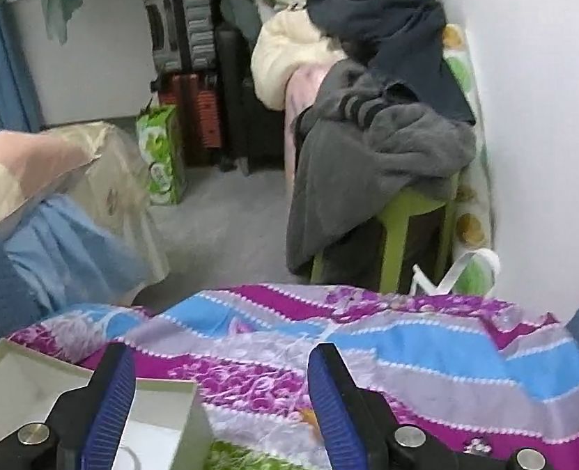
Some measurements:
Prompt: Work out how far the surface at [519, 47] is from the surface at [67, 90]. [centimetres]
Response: Around 234.3 cm.

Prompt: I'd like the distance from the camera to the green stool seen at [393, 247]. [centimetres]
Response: Depth: 84.8 cm.

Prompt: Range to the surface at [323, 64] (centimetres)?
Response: Approximately 106.8 cm.

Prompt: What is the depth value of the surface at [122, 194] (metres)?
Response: About 0.882 m from the camera.

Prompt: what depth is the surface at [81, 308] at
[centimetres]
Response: That's 50.2 cm.

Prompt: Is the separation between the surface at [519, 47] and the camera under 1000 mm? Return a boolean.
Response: true

